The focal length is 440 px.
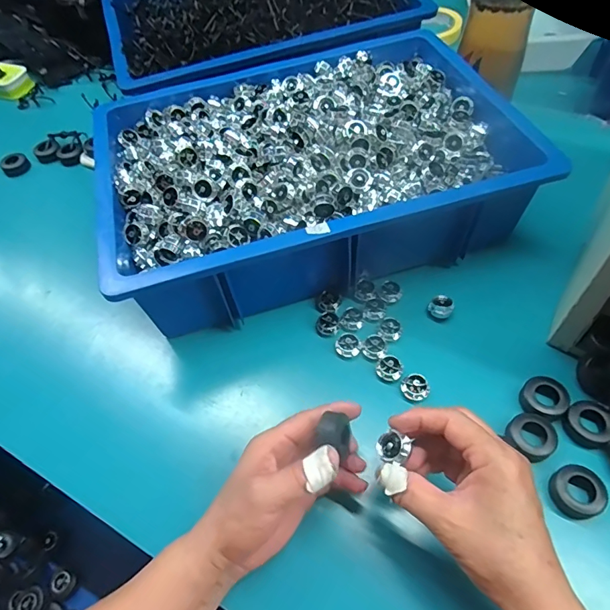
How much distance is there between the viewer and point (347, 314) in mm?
462

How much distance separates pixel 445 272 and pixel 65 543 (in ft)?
2.037

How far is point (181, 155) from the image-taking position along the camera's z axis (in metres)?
0.460

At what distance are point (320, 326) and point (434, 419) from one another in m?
0.182

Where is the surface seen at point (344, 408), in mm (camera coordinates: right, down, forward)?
(31, 81, 341)

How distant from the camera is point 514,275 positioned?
49.7cm

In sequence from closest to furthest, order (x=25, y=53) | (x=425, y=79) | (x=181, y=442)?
(x=181, y=442) → (x=425, y=79) → (x=25, y=53)

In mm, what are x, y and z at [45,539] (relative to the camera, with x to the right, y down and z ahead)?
(-354, 320, 594)

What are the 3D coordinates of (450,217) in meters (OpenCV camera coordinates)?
(0.140, -0.085, 0.422)

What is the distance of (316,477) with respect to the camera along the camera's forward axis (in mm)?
291

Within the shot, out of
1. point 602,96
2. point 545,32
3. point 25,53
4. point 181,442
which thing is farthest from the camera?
point 25,53

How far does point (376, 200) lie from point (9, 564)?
26.10 inches

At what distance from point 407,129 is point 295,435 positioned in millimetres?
364

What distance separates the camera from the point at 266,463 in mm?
316

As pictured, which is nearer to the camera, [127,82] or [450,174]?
[450,174]

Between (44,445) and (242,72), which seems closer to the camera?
(44,445)

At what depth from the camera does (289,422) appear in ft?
1.103

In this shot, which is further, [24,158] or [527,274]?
[24,158]

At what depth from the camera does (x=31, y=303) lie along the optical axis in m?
0.520

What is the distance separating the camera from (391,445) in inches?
12.20

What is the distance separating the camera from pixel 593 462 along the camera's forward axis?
0.372m

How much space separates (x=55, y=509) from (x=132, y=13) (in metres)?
0.812

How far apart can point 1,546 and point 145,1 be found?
872 millimetres
